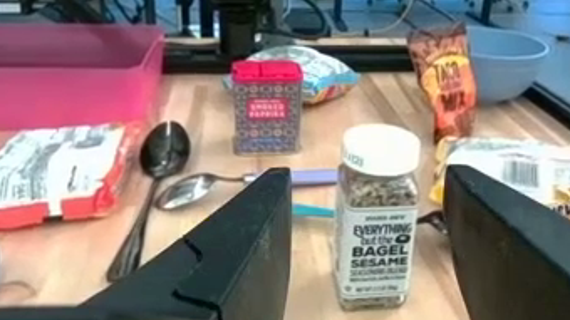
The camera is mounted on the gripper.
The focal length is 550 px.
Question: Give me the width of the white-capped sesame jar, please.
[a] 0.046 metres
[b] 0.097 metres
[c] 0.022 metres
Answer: [a]

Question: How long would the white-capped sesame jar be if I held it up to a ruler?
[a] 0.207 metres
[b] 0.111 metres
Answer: [b]

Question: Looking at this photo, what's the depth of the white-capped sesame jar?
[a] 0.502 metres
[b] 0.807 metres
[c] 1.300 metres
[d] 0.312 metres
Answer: [d]

